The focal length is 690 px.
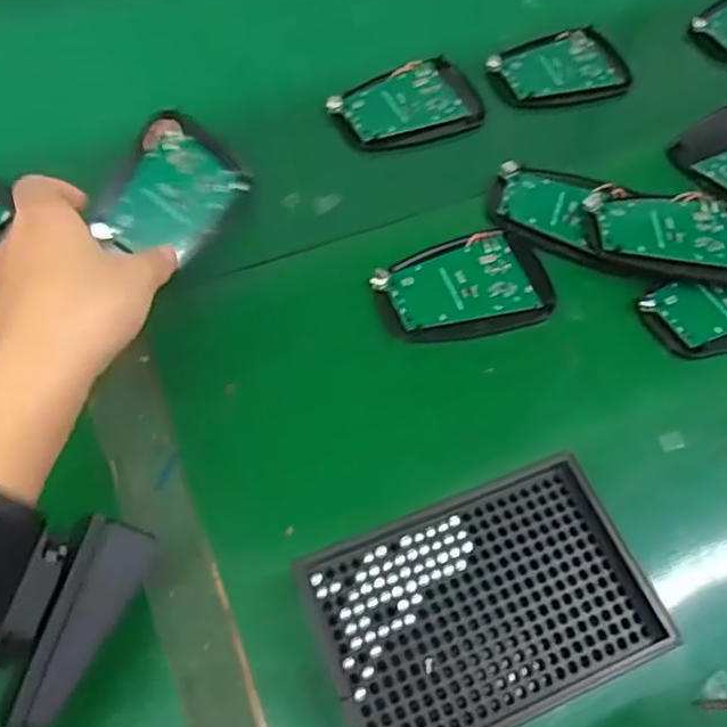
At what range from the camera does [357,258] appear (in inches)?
15.07

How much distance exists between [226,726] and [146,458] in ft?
0.400

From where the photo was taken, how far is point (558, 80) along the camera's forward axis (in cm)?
46.9

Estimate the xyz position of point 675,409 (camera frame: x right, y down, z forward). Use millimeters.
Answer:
(162, 24, 358)

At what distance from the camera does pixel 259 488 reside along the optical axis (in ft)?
1.188

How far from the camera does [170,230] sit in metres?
0.367

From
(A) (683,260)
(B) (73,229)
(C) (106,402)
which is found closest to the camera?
(B) (73,229)

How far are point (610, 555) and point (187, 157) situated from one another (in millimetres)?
297

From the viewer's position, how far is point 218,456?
0.359 metres

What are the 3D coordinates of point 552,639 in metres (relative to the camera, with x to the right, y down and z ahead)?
(0.078, 0.114, 0.285)

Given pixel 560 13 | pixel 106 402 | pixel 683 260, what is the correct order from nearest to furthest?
pixel 106 402 < pixel 683 260 < pixel 560 13

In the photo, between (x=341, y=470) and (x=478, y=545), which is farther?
(x=341, y=470)

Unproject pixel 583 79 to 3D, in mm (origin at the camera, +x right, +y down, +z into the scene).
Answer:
(151, -195, 471)

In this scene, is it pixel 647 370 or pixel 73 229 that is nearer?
pixel 73 229

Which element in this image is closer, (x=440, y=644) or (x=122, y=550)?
(x=122, y=550)

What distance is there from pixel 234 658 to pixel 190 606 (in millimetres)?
28

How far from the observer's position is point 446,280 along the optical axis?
381 millimetres

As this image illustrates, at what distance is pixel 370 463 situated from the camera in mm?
376

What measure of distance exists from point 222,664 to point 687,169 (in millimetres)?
389

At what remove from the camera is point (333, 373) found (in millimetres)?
379

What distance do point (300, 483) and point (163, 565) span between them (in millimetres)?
89

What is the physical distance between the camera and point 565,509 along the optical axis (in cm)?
31.2

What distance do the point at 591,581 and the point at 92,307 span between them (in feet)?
0.769
